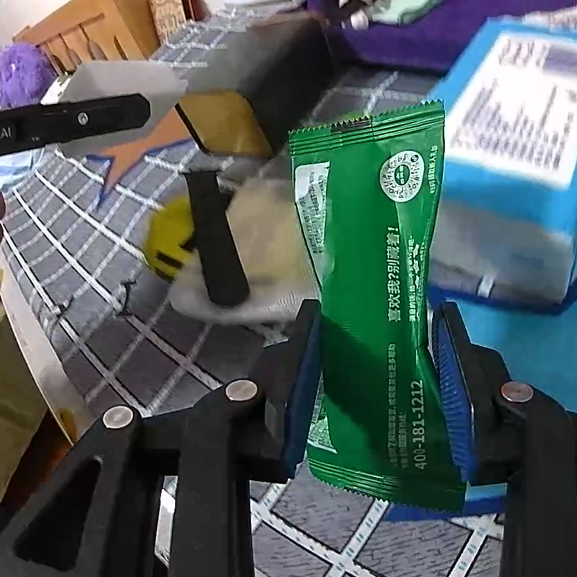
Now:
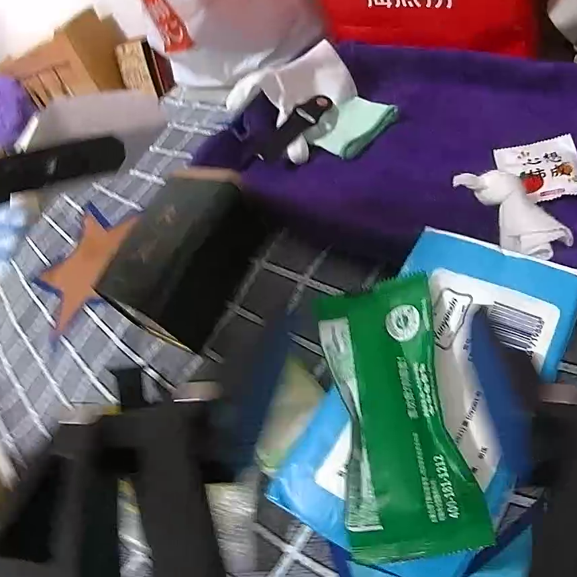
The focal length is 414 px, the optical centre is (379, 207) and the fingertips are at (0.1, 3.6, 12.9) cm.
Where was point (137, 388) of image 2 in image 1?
[211, 186]
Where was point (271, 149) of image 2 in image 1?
[336, 18]
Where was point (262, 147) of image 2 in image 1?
[329, 16]
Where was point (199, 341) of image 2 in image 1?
[277, 145]
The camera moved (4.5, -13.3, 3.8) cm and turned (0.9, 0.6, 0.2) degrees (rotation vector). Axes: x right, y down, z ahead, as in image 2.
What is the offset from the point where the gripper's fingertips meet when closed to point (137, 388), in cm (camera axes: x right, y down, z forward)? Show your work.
Match in image 1: (211, 186)
Lens distortion: too large to triangulate
Estimated depth ≈ 22.1 cm
Right of the camera ≈ -16.1 cm
Down from the camera ≈ 12.0 cm
Offset = (right, down, depth) - fingertips = (-16.1, 12.0, 22.1) - (0.1, 3.6, 12.9) = (-16.2, 8.4, 9.2) cm
Between the fingers? no
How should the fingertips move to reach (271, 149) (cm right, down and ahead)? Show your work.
Match in image 1: (336, 18)
Lens distortion: too large to triangulate
Estimated depth ≈ 34.8 cm
Right of the camera ≈ -9.4 cm
Down from the camera ≈ -5.1 cm
Offset = (right, down, depth) - fingertips = (-9.4, -5.1, 34.8) - (0.1, 3.6, 12.9) = (-9.5, -8.7, 21.9) cm
Between the fingers? no
